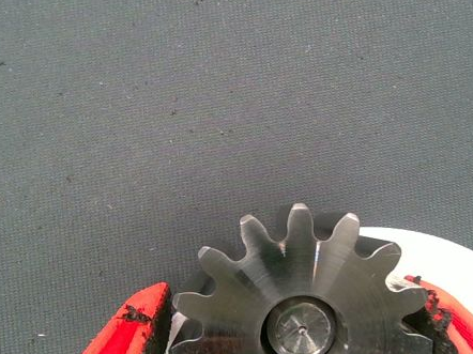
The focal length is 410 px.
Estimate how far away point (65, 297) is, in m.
0.115
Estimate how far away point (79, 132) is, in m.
0.117
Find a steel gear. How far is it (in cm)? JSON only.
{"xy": [301, 326], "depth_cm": 7.7}
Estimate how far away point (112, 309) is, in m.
0.116
